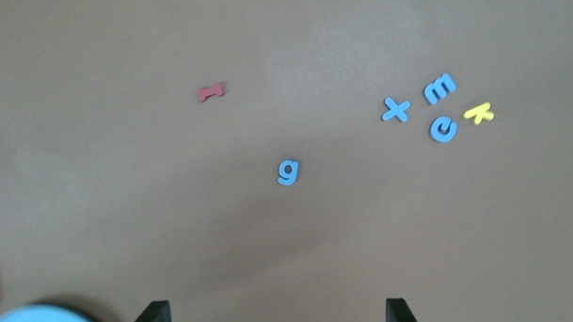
If this photo were rotated 180 degrees, would the blue letters end up right of centre?

no

From which side should air be blown at the yellow letter near (x=478, y=114) to move it away from the photo's middle, left or right?

left

Suppose the image were accidentally flipped top-to-bottom. On which side of centre would the blue letters then be, left or right?

right

Which edge should a side-to-side scan start from, left or right, if the red letter near (x=211, y=92) is meant to come after the yellow letter near (x=478, y=114)?

right

Camera's-eye view: which sideways move, right or left, would carry the gripper clear of the red letter near (x=211, y=92)?

right

